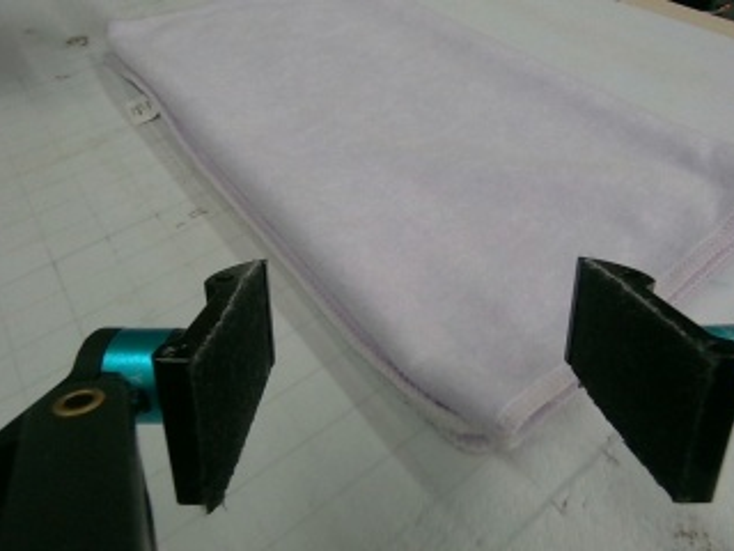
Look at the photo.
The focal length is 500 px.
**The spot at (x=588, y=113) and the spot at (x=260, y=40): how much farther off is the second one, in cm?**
7.8 centimetres

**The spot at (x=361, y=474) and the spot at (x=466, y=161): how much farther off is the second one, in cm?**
9.3 centimetres

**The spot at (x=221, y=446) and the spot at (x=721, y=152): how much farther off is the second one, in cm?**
15.1 centimetres

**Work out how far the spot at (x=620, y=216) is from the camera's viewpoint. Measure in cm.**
21.3 centimetres

